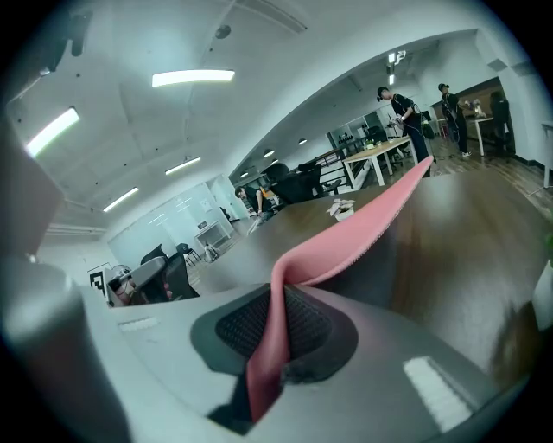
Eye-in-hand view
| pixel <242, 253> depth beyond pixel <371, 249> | 379 millimeters |
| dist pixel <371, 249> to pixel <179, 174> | 5656 millimeters |
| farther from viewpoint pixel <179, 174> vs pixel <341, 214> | pixel <179, 174> |
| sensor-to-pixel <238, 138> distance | 3621 millimeters |
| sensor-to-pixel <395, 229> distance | 266 millimeters |
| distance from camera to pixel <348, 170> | 2154 millimeters |
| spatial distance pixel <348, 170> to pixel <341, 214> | 2252 millimeters |
